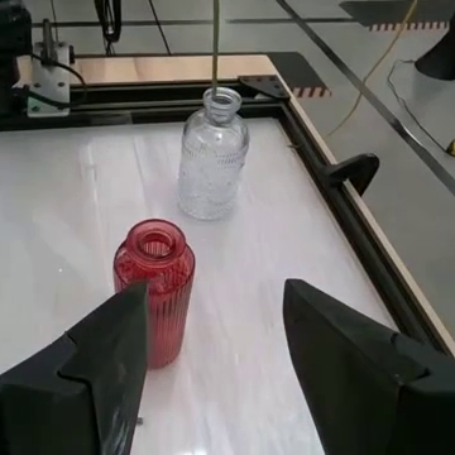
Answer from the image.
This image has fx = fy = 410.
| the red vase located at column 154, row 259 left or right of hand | left |
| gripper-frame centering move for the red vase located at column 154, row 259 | 0.026 m to the left, 0.047 m down |
